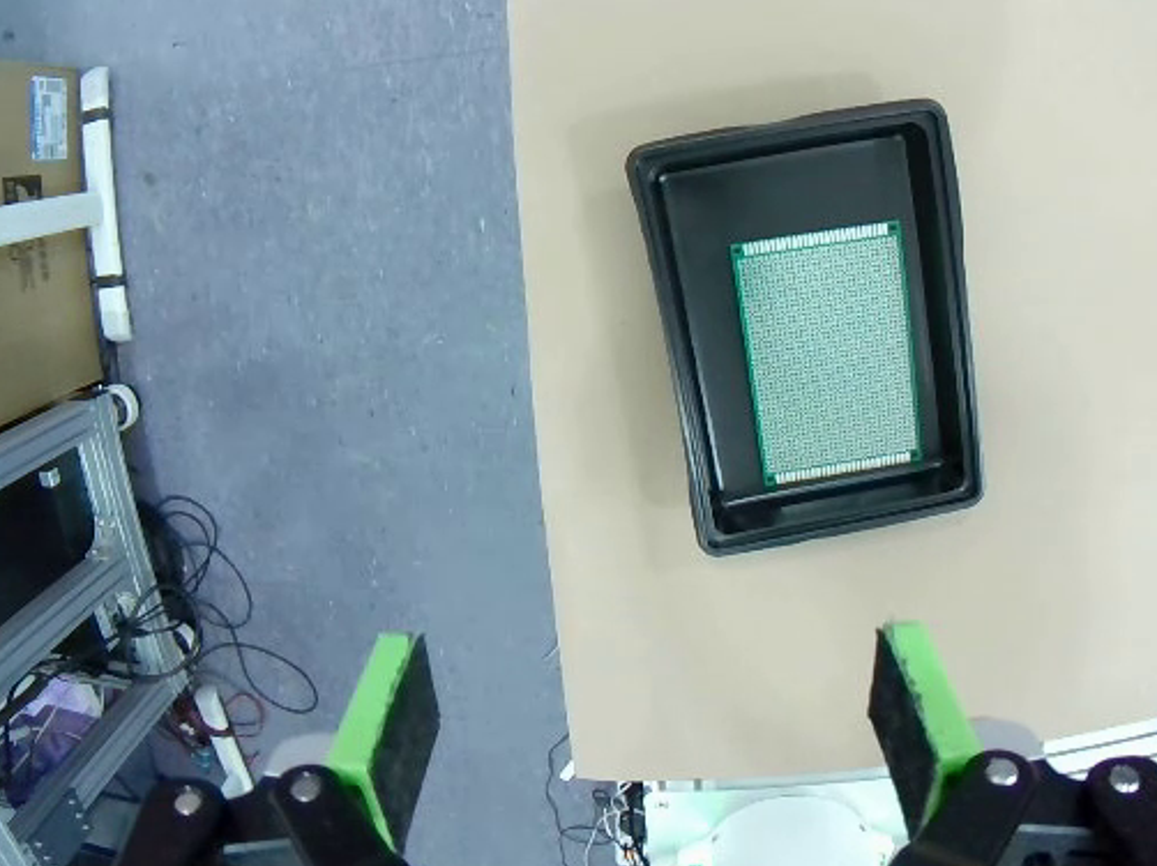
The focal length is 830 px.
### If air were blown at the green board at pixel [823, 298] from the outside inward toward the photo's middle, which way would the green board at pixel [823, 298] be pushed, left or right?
left

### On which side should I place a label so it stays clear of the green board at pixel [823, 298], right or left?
left

